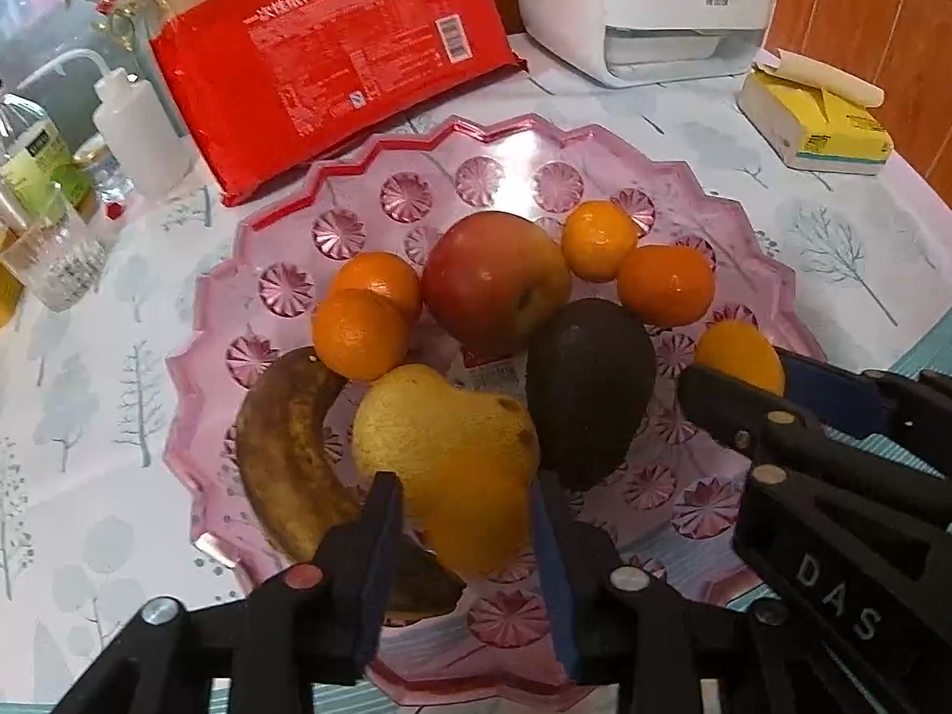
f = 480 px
- To put the avocado where the yellow tissue pack is, should it go right or left in the photo?
- right
- What horizontal direction, left or right, takes the pink plastic fruit plate located at <274, 273> to the tangerine in this picture?
- right
- Does the brown banana appear to the left or to the right of the yellow pear in the frame?
- left
- In image coordinates, must the brown banana move up or down to reach the yellow tissue pack?
- up
- Vertically in the frame, which direction is the pink plastic fruit plate located at <274, 273> from the yellow tissue pack: down or up?
- down
